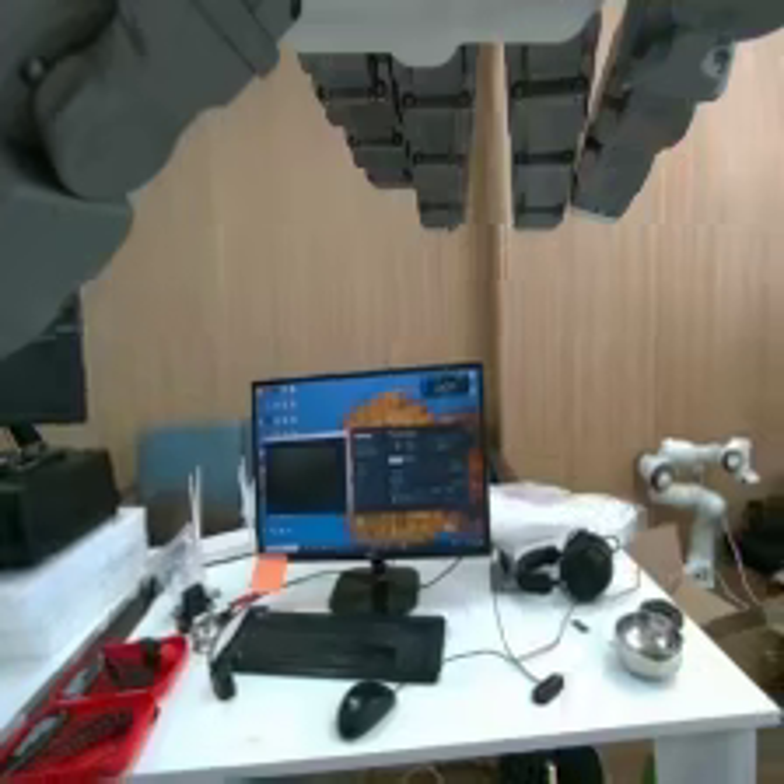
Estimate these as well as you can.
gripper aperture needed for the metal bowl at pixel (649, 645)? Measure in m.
0.101m
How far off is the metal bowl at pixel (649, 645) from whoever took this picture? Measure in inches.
32.0in
